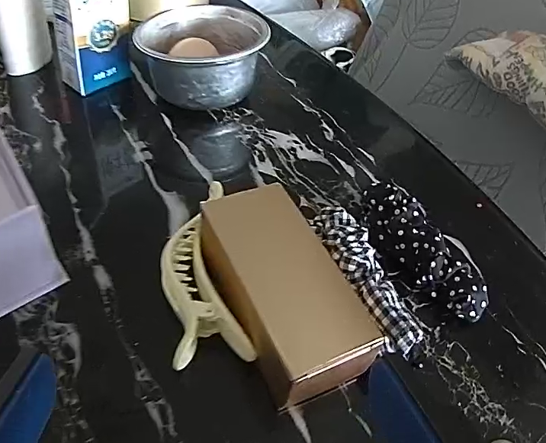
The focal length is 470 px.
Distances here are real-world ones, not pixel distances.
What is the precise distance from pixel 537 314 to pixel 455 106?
296 mm

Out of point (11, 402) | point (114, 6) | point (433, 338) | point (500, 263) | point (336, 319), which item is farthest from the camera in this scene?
point (114, 6)

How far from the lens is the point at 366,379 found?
0.216 m

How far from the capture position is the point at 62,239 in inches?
9.74

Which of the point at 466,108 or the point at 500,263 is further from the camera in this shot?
the point at 466,108

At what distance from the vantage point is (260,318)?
0.625ft

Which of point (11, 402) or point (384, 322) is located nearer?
point (11, 402)

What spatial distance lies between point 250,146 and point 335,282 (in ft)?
0.481

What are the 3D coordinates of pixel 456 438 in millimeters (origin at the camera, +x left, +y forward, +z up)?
(-37, 81, -42)

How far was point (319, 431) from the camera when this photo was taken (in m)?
0.196

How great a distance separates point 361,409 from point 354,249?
77 mm

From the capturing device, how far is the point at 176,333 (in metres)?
0.220

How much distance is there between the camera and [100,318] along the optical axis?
21.9 cm

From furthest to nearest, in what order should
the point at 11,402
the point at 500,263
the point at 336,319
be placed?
the point at 500,263 → the point at 336,319 → the point at 11,402

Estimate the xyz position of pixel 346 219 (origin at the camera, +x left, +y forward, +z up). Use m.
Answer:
(-0.039, 0.244, 0.001)

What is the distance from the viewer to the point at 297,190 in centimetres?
29.8

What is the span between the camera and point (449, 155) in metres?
0.493

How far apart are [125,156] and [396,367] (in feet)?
0.798

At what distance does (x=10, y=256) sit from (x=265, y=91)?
247mm

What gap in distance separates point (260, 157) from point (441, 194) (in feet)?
0.427

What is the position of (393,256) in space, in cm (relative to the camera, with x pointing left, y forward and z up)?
(-7.1, 26.8, -2.0)

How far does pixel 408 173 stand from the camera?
0.325m
